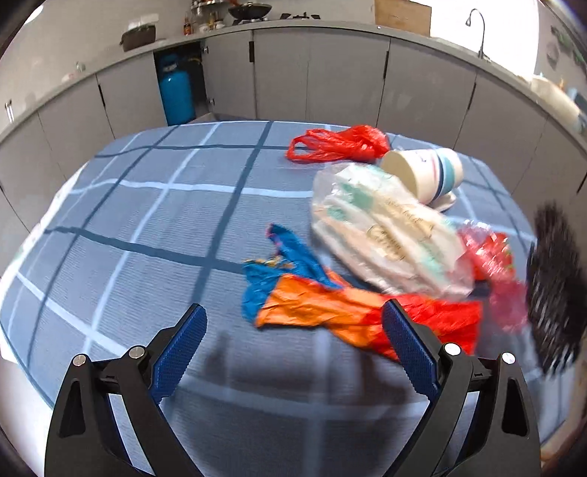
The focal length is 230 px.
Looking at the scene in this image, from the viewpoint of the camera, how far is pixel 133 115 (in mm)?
1019

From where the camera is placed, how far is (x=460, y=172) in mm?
211

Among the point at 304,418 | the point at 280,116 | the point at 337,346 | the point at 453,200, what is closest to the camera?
the point at 304,418

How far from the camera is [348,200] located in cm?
18.3

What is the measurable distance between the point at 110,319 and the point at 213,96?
182.0 cm

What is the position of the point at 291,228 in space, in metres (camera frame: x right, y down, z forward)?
(-0.002, -0.010, 0.224)

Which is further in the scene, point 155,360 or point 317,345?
point 317,345

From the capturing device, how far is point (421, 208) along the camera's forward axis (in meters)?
0.168

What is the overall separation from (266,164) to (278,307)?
0.696ft

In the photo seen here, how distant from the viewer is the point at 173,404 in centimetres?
11.5

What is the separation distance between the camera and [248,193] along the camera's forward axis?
26.0cm

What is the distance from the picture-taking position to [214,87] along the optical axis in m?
1.390

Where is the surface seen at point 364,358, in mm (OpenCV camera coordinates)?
(51, 86, 144)

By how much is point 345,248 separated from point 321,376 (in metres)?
0.102

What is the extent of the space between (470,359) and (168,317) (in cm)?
19.8

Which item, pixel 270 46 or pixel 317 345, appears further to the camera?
pixel 270 46

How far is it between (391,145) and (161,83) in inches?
65.57

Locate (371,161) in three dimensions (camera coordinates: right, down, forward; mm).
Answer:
(109, -108, 296)

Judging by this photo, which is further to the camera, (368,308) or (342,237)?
(342,237)

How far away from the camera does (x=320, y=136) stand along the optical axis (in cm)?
29.6

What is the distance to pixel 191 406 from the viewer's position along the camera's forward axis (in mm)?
117

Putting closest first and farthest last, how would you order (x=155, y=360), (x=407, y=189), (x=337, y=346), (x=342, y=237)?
1. (x=155, y=360)
2. (x=337, y=346)
3. (x=342, y=237)
4. (x=407, y=189)

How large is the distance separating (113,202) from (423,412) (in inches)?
16.49
